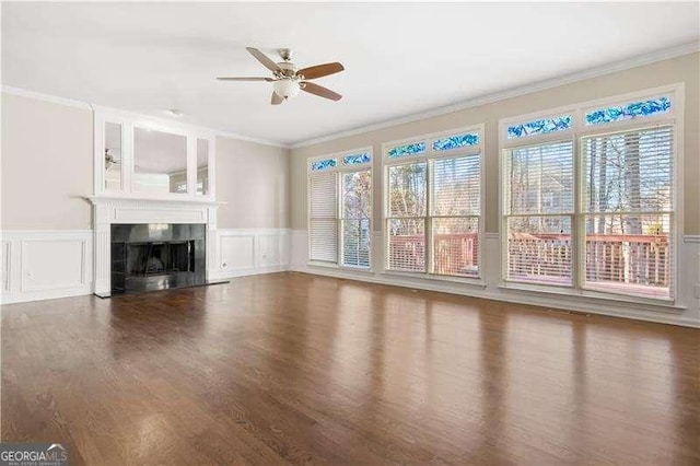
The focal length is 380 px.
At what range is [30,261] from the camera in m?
5.22

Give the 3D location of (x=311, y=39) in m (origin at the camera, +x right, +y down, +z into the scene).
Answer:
(-0.39, -1.96, 3.86)

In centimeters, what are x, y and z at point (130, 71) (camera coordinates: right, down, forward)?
(-263, -194, 457)

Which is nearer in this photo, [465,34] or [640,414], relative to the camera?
[640,414]

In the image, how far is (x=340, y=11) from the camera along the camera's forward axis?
3359mm

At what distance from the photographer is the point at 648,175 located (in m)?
4.21

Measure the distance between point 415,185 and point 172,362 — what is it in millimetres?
4698

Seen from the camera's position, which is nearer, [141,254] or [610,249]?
[610,249]

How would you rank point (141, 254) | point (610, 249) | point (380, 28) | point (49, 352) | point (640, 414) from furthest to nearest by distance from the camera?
point (141, 254)
point (610, 249)
point (380, 28)
point (49, 352)
point (640, 414)

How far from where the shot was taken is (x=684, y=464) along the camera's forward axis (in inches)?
65.1

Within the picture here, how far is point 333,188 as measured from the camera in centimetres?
787

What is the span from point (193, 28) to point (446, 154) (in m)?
3.90

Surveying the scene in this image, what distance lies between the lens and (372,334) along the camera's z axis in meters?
3.66

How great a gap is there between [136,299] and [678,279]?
6.71 meters

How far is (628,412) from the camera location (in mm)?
2115

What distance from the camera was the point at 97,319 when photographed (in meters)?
4.20

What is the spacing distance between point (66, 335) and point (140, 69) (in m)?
3.05

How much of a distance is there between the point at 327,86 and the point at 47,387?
4301mm

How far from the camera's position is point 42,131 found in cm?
533

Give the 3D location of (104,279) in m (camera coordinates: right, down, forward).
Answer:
(-3.75, 0.71, 5.82)

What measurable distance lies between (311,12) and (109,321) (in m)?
3.79

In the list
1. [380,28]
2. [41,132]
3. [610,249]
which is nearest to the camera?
[380,28]

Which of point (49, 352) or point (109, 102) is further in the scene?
point (109, 102)
